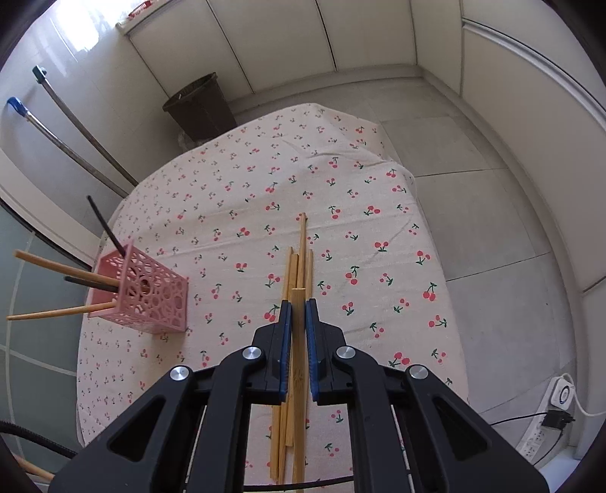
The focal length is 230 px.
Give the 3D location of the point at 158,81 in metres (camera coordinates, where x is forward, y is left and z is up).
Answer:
(0.749, 0.677, 0.819)

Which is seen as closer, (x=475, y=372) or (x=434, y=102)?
(x=475, y=372)

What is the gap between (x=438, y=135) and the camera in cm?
60.7

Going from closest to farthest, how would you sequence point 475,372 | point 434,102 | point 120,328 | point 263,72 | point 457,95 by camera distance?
point 120,328
point 475,372
point 457,95
point 434,102
point 263,72

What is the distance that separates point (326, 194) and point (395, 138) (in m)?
0.55

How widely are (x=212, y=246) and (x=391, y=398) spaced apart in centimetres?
26.7

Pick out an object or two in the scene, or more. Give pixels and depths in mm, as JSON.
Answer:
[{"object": "perforated pink plastic holder", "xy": [151, 299], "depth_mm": 202}, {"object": "cherry-printed cloth", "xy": [378, 247], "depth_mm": 221}]

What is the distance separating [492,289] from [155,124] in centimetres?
129.7

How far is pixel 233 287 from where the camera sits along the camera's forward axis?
24.8 centimetres

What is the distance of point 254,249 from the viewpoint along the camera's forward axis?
0.26 metres

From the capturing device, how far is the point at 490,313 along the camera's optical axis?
0.35m

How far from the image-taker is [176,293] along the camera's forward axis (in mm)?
246

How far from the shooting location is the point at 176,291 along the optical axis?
9.70 inches

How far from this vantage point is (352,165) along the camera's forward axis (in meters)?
0.28

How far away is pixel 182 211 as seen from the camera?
0.33m

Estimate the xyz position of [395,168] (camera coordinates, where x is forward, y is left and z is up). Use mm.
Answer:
(267, -123, 104)

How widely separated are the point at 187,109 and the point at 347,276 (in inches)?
34.30

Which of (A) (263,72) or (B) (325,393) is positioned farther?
(A) (263,72)
